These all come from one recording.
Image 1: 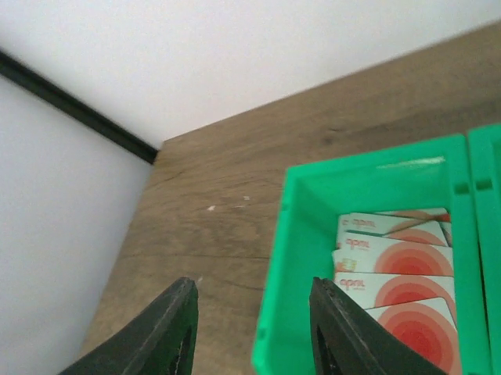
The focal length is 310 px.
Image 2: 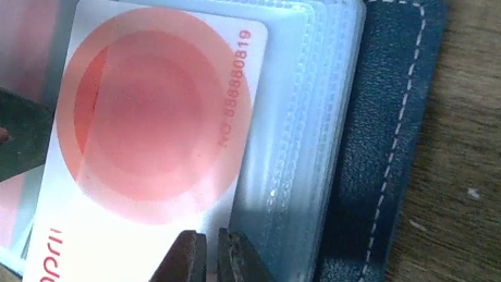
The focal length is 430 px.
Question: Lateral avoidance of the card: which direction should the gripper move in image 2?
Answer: right

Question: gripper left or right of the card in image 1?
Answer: left

